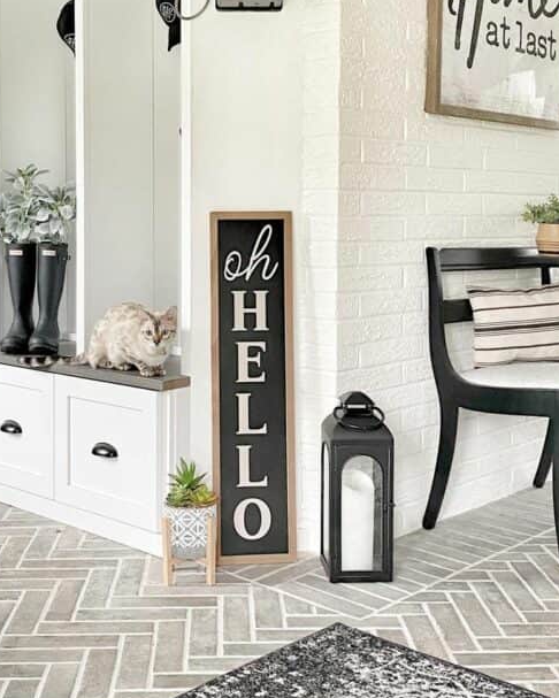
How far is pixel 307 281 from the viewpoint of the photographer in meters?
3.18

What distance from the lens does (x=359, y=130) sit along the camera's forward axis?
10.3 feet

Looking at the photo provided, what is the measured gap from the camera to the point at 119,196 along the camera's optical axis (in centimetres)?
368

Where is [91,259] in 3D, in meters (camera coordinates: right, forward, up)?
(-0.69, 3.61, 0.33)

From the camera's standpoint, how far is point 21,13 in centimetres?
395

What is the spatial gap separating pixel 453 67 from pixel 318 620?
76.5 inches

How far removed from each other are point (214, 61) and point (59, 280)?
114 centimetres

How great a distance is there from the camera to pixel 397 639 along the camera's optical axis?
2571mm

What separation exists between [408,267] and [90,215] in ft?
3.79

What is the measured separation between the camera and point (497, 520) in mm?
3610

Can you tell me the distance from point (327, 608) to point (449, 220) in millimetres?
1490

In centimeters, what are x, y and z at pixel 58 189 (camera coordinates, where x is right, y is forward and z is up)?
(-88, 390, 63)

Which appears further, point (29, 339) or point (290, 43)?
point (29, 339)

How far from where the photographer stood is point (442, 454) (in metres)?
3.45

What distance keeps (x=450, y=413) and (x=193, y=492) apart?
3.13 feet

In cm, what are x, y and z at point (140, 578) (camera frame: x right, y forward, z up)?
(-41, 298, -67)

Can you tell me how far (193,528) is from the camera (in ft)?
9.72

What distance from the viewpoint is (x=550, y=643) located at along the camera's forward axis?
258cm

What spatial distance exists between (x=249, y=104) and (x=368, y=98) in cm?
38

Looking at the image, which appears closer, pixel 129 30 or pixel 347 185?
pixel 347 185
